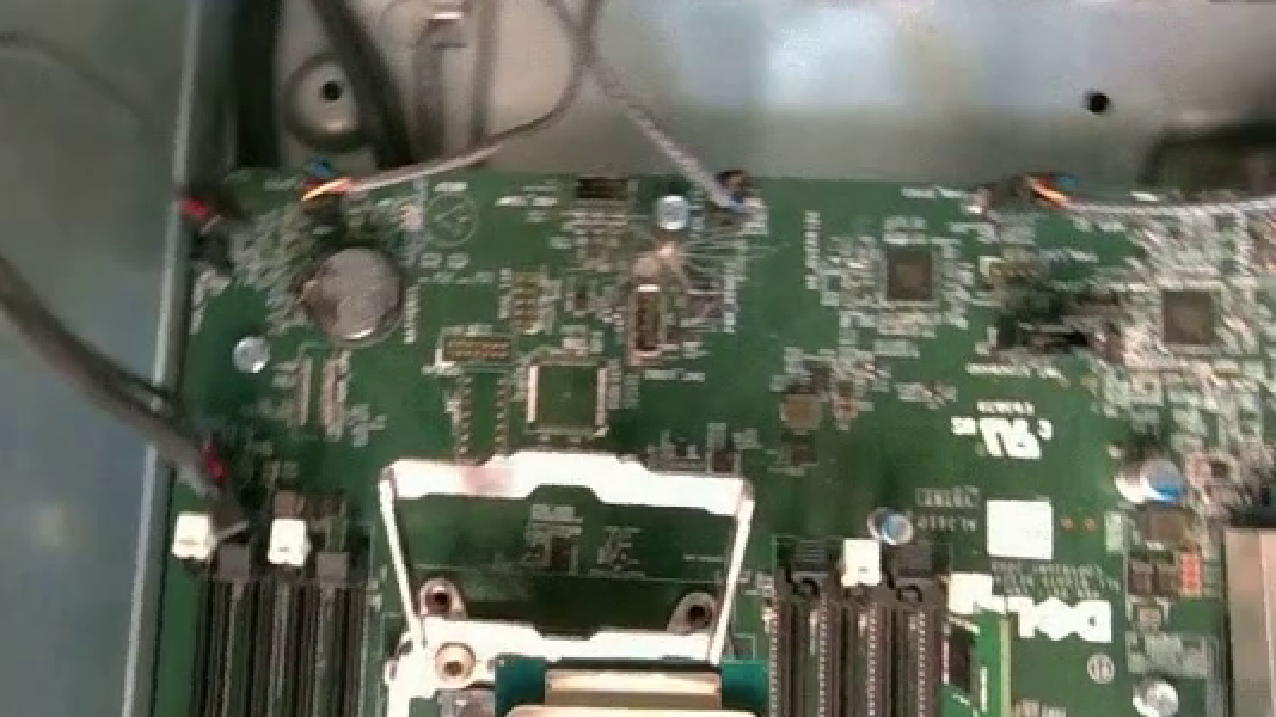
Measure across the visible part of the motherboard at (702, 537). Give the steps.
Physical size ≈ 20.3 cm
Opposite edges: (248, 529), (1225, 548)
Size in pixels = √((1225 − 248)² + (548 − 529)²) = 977 px
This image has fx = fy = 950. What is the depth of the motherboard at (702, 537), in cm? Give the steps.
Depth = focal length × physical size / size in pixels = 950 × 20.3 / 977 = 19.7 cm
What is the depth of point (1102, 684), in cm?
19.2
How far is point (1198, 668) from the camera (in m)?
0.191
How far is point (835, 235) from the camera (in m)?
0.209
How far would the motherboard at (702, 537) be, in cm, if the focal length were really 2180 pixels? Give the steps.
Depth = focal length × physical size / size in pixels = 2180 × 20.3 / 977 = 45.3 cm
